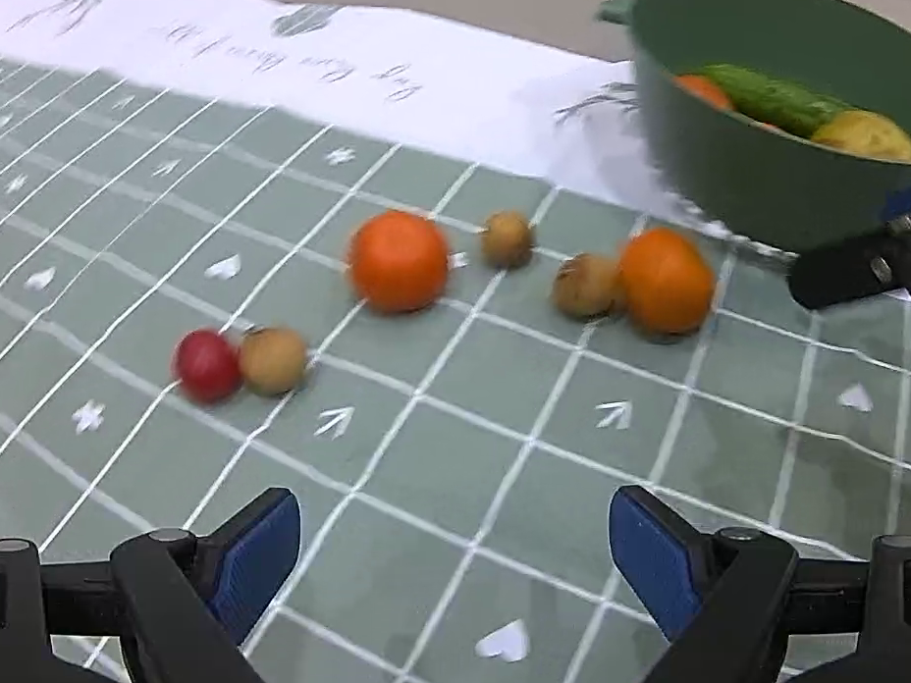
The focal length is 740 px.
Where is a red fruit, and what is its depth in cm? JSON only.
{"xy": [206, 359], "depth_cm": 26.8}
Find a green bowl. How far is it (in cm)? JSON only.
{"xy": [784, 191], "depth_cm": 27.9}
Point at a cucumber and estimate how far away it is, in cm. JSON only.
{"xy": [763, 98], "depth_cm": 36.3}
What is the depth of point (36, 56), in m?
0.521
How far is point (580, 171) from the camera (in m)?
0.374
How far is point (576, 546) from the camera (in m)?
0.235
